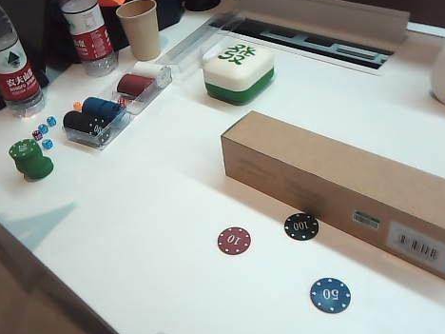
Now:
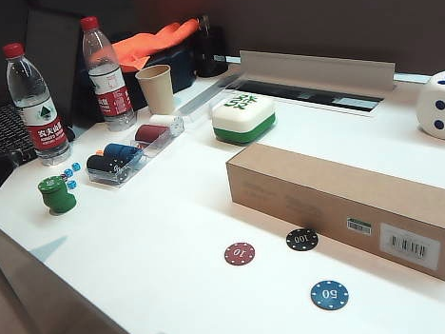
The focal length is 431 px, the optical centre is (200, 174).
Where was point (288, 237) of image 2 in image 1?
[286, 223]
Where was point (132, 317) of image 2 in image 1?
[119, 312]
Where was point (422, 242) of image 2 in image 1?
[435, 245]
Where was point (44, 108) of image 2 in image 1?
[11, 54]
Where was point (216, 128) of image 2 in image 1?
[208, 83]
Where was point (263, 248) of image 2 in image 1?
[260, 235]
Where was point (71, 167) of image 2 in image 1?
[46, 121]
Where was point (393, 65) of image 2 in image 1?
[407, 14]
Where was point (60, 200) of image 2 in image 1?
[35, 166]
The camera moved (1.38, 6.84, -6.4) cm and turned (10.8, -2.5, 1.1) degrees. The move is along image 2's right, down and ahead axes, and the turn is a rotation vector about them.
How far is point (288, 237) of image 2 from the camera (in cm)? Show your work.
Same point in image 1: (286, 223)
Lens distortion: small
With the camera's turn undone = (286, 223) rotated by (-10.8, 2.5, -1.1) degrees = (311, 307)
Shift in y = 307 − 237 = 70 px
Pixels from centre = 307 − 174 = 133 px
Depth = (focal length × move down − pixels from centre × move ahead) / shift = (431 × 6.84 − 133 × (-6.4)) / 70 = (2948.04 − (-851.2)) / 70 = 3799.24 / 70 = 54.3 cm
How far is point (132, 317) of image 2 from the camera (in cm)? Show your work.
Same point in image 1: (119, 312)
Lens distortion: small
With the camera's turn undone = (119, 312) rotated by (-10.8, 2.5, -1.1) degrees = (136, 409)
Shift in y = 409 − 317 = 92 px
Pixels from centre = 409 − 174 = 235 px
Depth = (focal length × move down − pixels from centre × move ahead) / shift = (431 × 6.84 − 235 × (-6.4)) / 92 = (2948.04 − (-1504)) / 92 = 4452.04 / 92 = 48.4 cm
